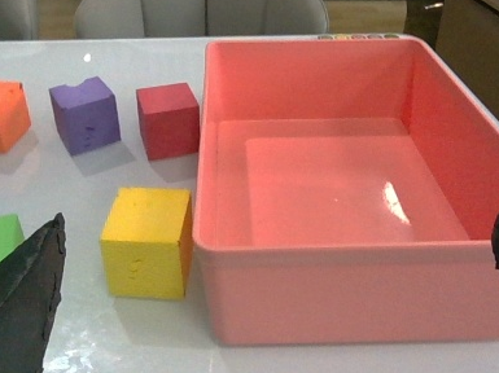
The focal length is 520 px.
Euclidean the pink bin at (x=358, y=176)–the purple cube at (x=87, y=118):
0.295 m
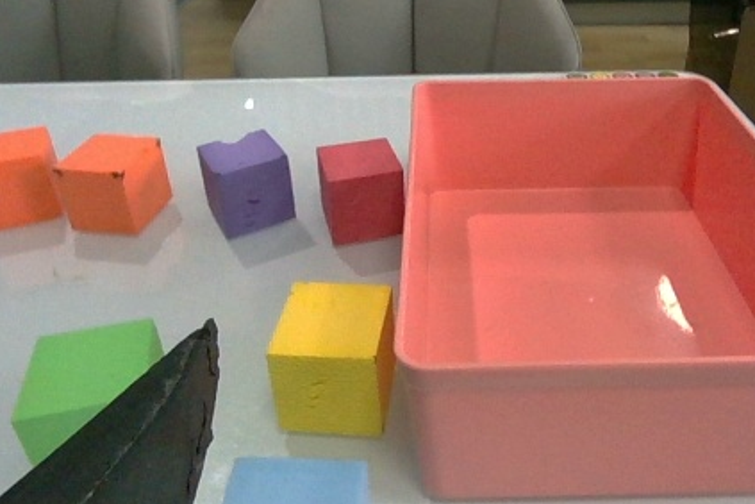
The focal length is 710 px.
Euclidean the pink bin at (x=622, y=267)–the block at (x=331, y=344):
0.251 m
